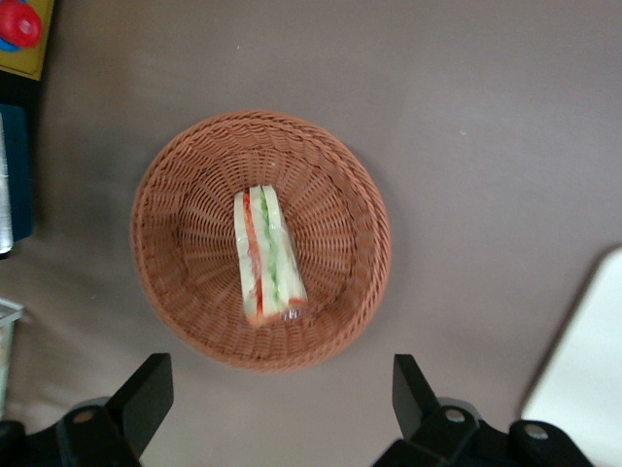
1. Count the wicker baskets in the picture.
There is one wicker basket.
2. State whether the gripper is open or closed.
The gripper is open.
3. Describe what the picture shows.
A wrapped sandwich lies in a round reddish-brown wicker basket on a grey surface, with black gripper fingers at the bottom and parts of other objects at the left and right edges.
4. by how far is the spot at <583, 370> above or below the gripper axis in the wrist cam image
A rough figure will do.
Move 150 millimetres down.
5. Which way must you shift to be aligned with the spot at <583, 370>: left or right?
right
